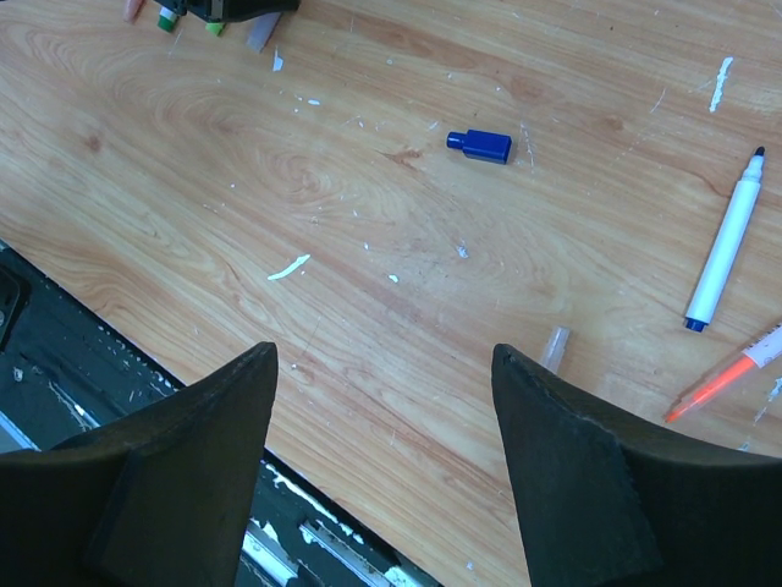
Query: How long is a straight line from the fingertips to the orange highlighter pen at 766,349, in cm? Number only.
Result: 18.2
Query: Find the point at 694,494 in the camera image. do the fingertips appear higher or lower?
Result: higher
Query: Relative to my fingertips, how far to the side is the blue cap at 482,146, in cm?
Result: right: 5.6
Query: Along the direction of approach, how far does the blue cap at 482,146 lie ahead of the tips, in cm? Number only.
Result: 13.9
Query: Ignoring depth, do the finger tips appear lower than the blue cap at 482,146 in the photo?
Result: yes
